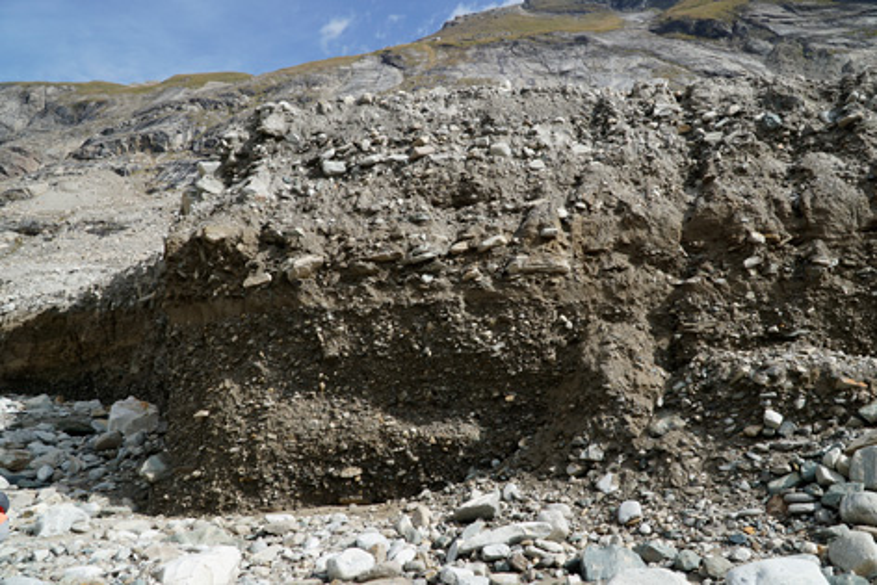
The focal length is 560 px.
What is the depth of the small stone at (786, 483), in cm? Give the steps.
Edge pixels: (767, 491), (800, 477)
Actual size ≈ 26.8 cm
Apparent size = √((800 − 767)² + (491 − 477)²) = 36 px
Distance from the camera = focal length × actual size ÷ apparent size = 560 × 26.8 ÷ 36 = 416.9 cm
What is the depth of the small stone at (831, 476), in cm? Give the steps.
Edge pixels: (815, 467), (844, 481)
Actual size ≈ 23.4 cm
Apparent size = √((844 − 815)² + (481 − 467)²) = 32 px
Distance from the camera = focal length × actual size ÷ apparent size = 560 × 23.4 ÷ 32 = 409.5 cm
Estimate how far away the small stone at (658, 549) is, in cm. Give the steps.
Edge pixels: (637, 553), (674, 547)
Actual size ≈ 26.2 cm
Apparent size = √((674 − 637)² + (553 − 547)²) = 37 px
Distance from the camera = focal length × actual size ÷ apparent size = 560 × 26.2 ÷ 37 = 396.5 cm
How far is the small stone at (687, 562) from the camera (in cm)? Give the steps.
Edge pixels: (673, 560), (701, 560)
Actual size ≈ 18.5 cm
Apparent size = 701 − 673 = 28 px
Distance from the camera = focal length × actual size ÷ apparent size = 560 × 18.5 ÷ 28 = 370.0 cm
